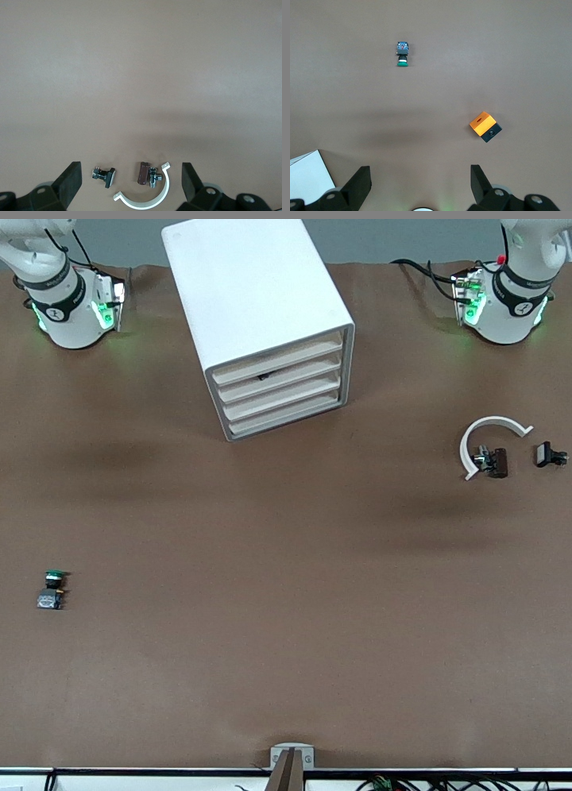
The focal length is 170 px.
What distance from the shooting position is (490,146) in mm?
648

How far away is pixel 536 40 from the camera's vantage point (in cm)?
58.6

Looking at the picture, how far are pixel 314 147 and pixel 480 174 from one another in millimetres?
728

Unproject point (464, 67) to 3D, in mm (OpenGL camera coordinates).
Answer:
(117, 136, -604)

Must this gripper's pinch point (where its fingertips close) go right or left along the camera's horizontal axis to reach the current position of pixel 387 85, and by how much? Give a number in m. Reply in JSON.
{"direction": "left", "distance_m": 0.148}

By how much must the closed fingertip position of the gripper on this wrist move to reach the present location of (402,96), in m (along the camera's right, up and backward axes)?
(-0.095, 0.094, -0.459)

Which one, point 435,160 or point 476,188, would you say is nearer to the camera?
point 476,188

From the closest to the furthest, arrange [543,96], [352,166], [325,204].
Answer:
1. [325,204]
2. [543,96]
3. [352,166]

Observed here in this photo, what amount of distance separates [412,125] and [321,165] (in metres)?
0.377

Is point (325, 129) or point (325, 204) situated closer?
point (325, 204)

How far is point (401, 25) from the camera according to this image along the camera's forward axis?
584 millimetres

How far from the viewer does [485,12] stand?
574 millimetres

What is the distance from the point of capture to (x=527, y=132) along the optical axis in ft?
2.093

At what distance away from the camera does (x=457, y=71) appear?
606 mm

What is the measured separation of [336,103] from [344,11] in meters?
0.324

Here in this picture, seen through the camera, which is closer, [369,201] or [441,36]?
[441,36]

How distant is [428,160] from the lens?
66.0cm

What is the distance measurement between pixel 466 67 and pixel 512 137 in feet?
1.039

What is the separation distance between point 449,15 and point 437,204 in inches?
28.51

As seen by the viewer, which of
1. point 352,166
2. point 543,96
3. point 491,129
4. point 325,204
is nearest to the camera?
point 325,204

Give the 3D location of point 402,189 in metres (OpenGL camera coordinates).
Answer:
(-0.117, -0.334, -0.681)

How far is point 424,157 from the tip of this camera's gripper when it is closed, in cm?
51.5

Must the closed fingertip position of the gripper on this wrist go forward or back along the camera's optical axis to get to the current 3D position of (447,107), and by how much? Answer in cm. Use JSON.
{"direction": "forward", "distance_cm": 46.3}

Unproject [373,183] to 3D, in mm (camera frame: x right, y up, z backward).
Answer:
(-236, -310, -677)

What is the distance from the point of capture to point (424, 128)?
0.640 meters

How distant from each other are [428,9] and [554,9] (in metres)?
0.423

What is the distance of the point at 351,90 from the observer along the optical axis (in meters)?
0.620
